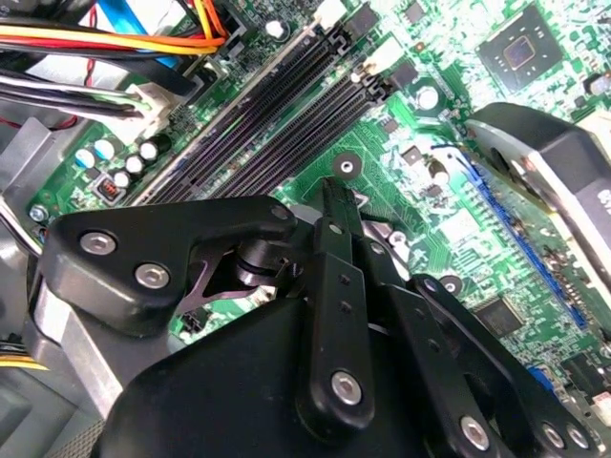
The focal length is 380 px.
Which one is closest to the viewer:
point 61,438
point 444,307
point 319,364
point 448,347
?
point 319,364

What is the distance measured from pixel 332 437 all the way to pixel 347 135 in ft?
0.370

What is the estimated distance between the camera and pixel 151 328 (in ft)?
0.238

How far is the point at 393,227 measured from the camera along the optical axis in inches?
6.43

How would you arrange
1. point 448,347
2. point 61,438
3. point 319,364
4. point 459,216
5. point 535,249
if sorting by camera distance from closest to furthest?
point 319,364 → point 448,347 → point 535,249 → point 459,216 → point 61,438

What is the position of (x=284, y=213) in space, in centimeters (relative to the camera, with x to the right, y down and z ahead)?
(-0.6, -0.4, 11.8)

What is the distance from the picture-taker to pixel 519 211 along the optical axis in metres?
0.110

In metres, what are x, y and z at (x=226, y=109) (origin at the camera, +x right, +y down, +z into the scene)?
(-0.024, -0.037, 0.117)

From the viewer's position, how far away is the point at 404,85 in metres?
0.120

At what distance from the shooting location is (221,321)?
7.57 inches

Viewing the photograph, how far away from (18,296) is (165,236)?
0.181 m

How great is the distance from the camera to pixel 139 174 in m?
0.152

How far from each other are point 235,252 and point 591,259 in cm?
9.3

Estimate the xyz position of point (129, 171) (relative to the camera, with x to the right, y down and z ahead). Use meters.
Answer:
(-0.069, -0.022, 0.147)

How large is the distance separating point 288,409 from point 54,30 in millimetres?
100

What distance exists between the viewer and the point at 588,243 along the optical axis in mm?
84

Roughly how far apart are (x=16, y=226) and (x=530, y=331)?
241mm

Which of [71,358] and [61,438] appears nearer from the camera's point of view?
[71,358]

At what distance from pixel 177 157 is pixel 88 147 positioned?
46mm

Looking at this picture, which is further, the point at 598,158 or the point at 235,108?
the point at 235,108

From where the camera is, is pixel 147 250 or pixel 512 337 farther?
pixel 512 337

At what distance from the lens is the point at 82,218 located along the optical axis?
0.077 m

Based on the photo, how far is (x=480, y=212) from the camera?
157 mm
